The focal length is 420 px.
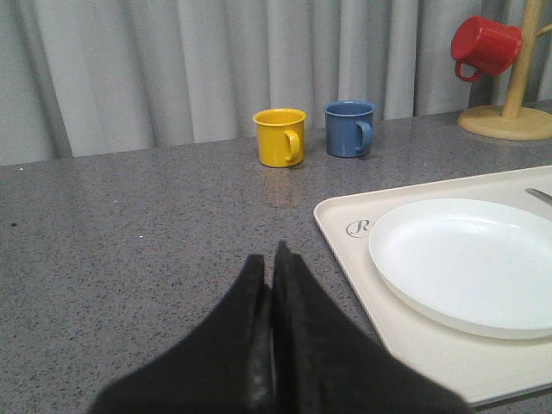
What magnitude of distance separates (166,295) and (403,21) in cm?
59.0

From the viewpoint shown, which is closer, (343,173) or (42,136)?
(343,173)

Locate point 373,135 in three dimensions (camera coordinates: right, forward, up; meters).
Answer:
(0.166, 0.723, 0.089)

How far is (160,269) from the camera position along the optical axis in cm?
41.4

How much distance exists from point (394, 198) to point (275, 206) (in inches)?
5.64

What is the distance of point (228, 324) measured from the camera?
80mm

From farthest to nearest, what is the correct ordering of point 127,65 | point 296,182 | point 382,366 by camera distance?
point 127,65 → point 296,182 → point 382,366

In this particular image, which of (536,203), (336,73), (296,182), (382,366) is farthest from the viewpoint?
(336,73)

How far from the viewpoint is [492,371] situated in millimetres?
288

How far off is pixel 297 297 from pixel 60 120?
0.724 m

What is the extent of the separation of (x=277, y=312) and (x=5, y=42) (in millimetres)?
698

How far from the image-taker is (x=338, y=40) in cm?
72.2

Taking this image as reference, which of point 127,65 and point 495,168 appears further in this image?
point 127,65

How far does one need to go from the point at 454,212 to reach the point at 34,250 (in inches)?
17.84

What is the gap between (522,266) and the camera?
0.379m

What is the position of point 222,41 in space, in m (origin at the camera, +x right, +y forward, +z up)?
(-0.086, 0.678, 0.233)

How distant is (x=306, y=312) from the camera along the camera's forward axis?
8.5 cm

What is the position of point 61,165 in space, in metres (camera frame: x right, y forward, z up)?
(-0.347, 0.687, 0.037)

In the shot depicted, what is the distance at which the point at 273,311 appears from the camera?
0.369 feet

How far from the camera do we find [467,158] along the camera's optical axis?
2.012 feet

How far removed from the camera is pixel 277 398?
3.57 inches

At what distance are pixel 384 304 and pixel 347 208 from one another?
16.2 cm

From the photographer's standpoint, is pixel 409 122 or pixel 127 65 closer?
pixel 127 65
